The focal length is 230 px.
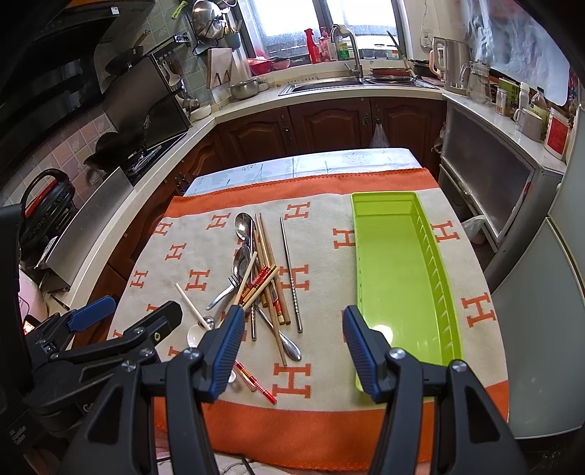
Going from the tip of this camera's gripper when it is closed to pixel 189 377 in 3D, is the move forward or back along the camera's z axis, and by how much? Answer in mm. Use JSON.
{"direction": "back", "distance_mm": 65}

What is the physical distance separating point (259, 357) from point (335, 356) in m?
0.094

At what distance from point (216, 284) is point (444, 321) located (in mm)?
336

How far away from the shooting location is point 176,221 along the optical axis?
0.499 meters

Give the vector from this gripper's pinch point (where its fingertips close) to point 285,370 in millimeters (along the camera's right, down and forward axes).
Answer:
(-10, 106, 112)

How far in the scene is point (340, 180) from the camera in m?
0.461

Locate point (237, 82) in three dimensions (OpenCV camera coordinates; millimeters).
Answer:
(-333, -1018, 1039)

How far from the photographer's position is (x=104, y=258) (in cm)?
38.0

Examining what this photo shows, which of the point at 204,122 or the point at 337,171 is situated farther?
the point at 204,122

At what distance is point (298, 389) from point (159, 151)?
36.80 inches

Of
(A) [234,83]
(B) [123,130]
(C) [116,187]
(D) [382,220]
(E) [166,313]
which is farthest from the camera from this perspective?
(A) [234,83]

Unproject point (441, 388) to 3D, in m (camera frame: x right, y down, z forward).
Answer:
(0.059, 0.054, 0.062)

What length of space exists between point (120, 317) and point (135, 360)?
1.307 ft

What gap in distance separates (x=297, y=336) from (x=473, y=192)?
838mm

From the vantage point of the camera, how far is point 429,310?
244 millimetres

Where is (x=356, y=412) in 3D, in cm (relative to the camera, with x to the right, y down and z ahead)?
(6.9, 17.6, 19.1)

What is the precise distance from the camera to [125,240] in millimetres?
460

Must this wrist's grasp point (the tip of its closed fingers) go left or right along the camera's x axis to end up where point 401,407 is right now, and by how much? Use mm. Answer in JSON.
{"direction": "right", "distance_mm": 32}

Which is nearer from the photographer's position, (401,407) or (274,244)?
(401,407)

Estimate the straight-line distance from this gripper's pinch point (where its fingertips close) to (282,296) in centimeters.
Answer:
18.0

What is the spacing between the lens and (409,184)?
1.342ft

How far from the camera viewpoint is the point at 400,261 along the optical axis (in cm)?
30.1

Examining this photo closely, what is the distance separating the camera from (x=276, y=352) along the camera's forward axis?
259 mm

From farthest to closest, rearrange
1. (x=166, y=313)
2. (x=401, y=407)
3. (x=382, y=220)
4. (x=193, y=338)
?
(x=382, y=220) > (x=193, y=338) > (x=166, y=313) > (x=401, y=407)

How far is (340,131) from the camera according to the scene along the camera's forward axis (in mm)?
891

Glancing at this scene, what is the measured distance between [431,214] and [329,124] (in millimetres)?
727

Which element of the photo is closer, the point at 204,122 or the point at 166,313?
the point at 166,313
